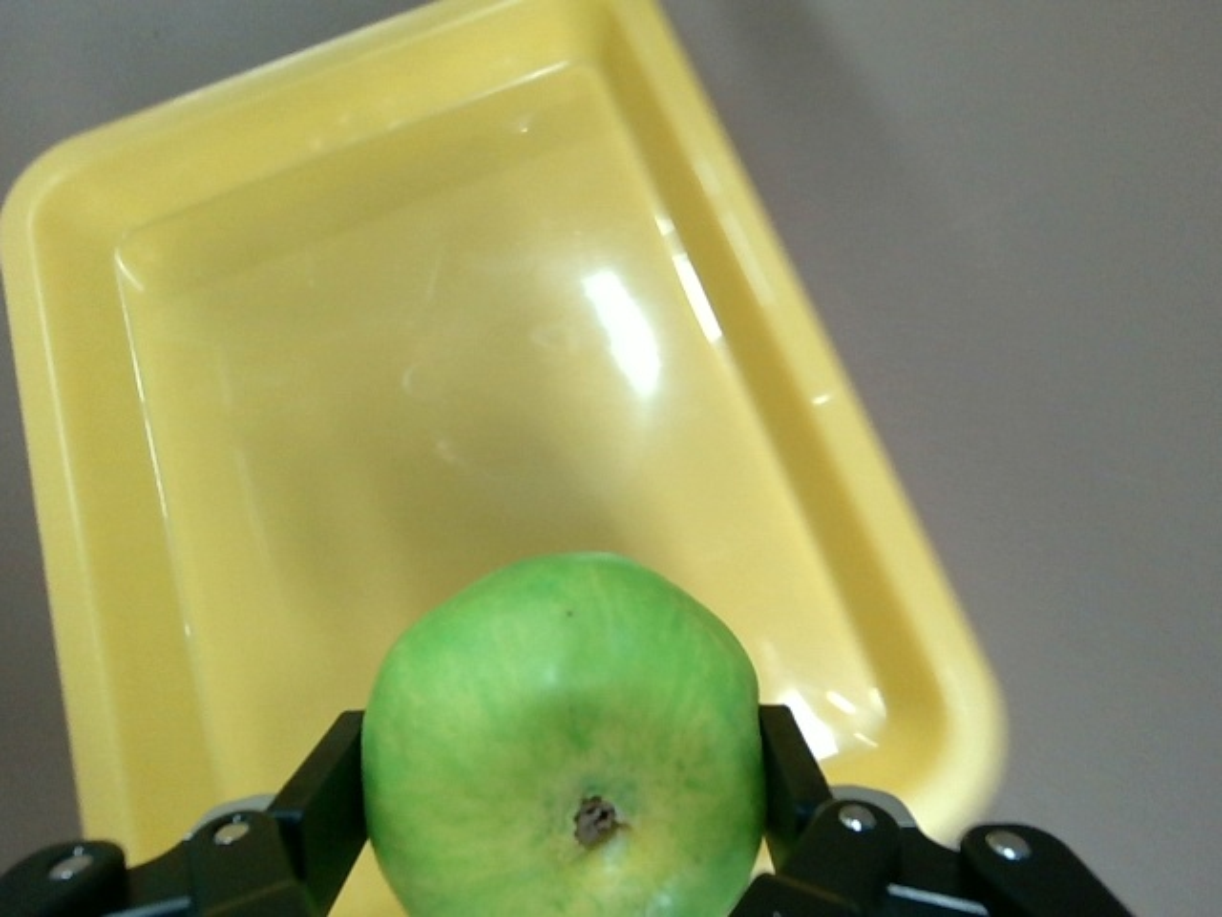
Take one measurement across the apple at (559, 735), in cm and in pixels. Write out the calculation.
Physical size ≈ 6.5 cm
Opposite edges: (363, 735), (758, 735)
Apparent size = 758 - 363 = 395 px
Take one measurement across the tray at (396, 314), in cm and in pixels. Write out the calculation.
Physical size ≈ 27.1 cm
Opposite edges: (39, 512), (854, 395)
Apparent size = √((854 - 39)² + (512 - 395)²) = 823 px
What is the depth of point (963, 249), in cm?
27.7
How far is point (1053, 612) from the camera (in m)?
0.239
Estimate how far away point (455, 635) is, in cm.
11.7
